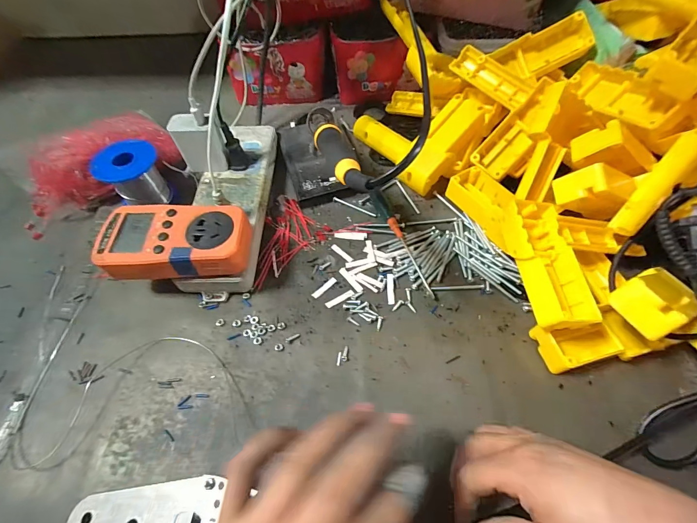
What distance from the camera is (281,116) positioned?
1.594ft

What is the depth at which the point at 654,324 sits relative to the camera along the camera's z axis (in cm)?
23.7

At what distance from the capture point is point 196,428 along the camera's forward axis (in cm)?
27.0

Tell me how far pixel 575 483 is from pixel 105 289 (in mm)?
410

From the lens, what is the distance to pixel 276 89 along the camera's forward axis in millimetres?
475

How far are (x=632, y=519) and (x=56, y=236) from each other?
21.25 inches

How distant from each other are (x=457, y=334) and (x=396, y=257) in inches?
3.85

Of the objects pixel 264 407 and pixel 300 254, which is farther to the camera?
pixel 300 254

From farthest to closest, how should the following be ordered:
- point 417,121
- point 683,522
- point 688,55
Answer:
point 417,121, point 688,55, point 683,522

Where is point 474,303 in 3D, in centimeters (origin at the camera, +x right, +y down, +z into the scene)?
(12.5, 4.2, 32.4)

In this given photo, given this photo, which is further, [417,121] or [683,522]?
[417,121]

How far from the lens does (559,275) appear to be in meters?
0.295

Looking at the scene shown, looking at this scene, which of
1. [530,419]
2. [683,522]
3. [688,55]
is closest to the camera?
[683,522]

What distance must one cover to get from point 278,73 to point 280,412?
430 millimetres

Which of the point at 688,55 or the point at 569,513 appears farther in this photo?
the point at 688,55

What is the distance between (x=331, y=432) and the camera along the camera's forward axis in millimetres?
159

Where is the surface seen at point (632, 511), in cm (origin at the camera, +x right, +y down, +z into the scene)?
(13.2, 11.6, 15.2)

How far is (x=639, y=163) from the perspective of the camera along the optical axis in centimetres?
31.5

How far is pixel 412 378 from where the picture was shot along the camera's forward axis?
0.287 meters

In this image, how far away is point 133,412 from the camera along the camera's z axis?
0.915 ft

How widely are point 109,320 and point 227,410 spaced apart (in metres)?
0.160

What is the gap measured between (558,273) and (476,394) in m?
0.132

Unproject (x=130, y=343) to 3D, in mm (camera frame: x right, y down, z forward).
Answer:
(-207, 78, 312)
